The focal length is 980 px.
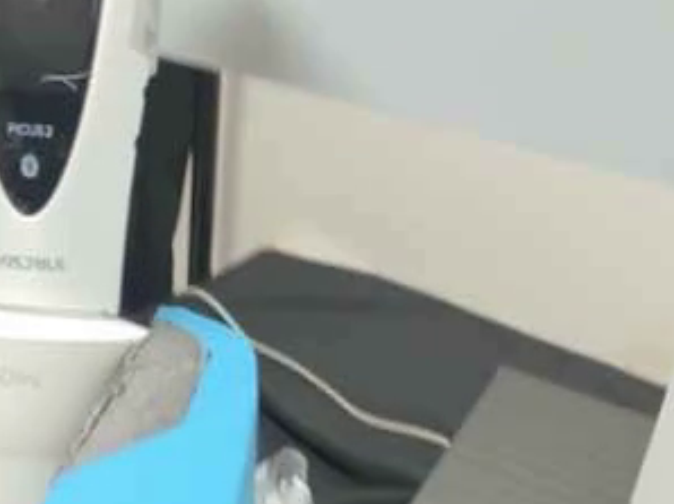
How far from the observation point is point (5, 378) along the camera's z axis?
0.394 feet

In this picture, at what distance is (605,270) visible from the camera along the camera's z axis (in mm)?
1043

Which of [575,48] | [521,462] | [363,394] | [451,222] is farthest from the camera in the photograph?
[451,222]

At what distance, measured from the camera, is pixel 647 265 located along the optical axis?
101.3cm

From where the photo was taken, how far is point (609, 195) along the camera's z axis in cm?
101.4

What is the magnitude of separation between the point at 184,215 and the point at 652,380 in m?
0.598

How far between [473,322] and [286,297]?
0.216 m

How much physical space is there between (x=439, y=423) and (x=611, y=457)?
293mm

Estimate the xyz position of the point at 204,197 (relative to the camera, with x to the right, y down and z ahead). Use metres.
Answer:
(-0.167, -0.069, 1.241)

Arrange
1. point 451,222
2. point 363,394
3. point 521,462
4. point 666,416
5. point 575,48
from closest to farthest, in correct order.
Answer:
point 575,48 → point 666,416 → point 521,462 → point 363,394 → point 451,222

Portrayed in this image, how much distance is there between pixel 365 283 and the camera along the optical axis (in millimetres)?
1178

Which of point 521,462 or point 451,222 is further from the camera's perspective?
point 451,222

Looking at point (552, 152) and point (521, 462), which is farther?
point (521, 462)

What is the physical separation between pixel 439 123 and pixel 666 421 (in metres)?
0.341

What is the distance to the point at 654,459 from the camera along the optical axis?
517 mm

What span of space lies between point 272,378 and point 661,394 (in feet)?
1.339

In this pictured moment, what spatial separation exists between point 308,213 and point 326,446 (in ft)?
1.297

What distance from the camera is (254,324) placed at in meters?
1.068

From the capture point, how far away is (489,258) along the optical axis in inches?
43.86

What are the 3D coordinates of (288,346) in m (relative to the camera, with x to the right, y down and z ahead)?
(-0.051, 0.100, 1.033)

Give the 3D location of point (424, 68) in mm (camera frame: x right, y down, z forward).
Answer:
(19, -41, 219)

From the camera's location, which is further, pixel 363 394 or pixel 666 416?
pixel 363 394

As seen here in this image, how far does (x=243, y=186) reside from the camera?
4.079ft
